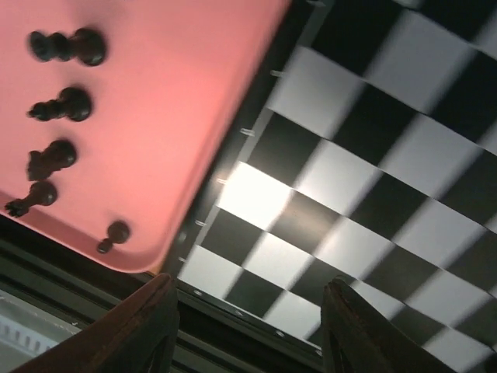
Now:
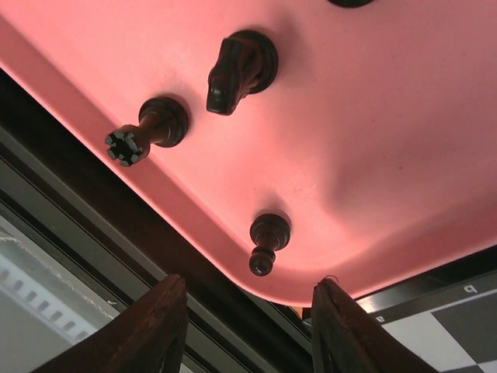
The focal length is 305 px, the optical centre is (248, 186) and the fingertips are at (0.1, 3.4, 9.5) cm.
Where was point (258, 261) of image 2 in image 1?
[102, 245]
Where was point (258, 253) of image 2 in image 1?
[102, 242]
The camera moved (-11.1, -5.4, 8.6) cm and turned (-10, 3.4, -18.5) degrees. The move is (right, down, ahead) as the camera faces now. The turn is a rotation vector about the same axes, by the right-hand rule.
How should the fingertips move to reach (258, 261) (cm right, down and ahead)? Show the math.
Match in image 1: (102, 245)
Lens distortion: small
With the camera's turn undone = (102, 245) rotated by (10, -3.4, 18.5) degrees = (77, 140)
Disparity in x = 77 - 258 = -181 px
Pixels from centre = 77 - 248 = -171 px
Depth = (focal length * move right - pixels from centre * move ahead) / disparity = (305 * (-11.1) - (-171) * 8.6) / (-181) = (-3385.5 - (-1470.6)) / (-181) = -1914.9 / (-181) = 10.6 cm
Right of the camera = (x - centre x) * depth / focal length = (258 - 248) * 10.6 / 305 = 0.3 cm
Down from the camera = (y - centre y) * depth / focal length = (261 - 186) * 10.6 / 305 = 2.6 cm
Offset = (right, down, depth) - fingertips = (0.3, 2.6, 10.6) - (0.1, 3.4, 9.5) = (0.2, -0.8, 1.1) cm
Between the fingers? maybe
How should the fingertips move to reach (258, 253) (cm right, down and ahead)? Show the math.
Match in image 1: (102, 242)
Lens distortion: small
With the camera's turn undone = (102, 242) rotated by (10, -3.4, 18.5) degrees = (78, 137)
Disparity in x = 78 - 258 = -180 px
Pixels from centre = 78 - 248 = -170 px
Depth = (focal length * move right - pixels from centre * move ahead) / disparity = (305 * (-11.1) - (-170) * 8.6) / (-180) = (-3385.5 - (-1462)) / (-180) = -1923.5 / (-180) = 10.7 cm
Right of the camera = (x - centre x) * depth / focal length = (258 - 248) * 10.7 / 305 = 0.4 cm
Down from the camera = (y - centre y) * depth / focal length = (253 - 186) * 10.7 / 305 = 2.4 cm
Offset = (right, down, depth) - fingertips = (0.4, 2.4, 10.7) - (0.1, 3.4, 9.5) = (0.3, -1.0, 1.2) cm
Between the fingers? maybe
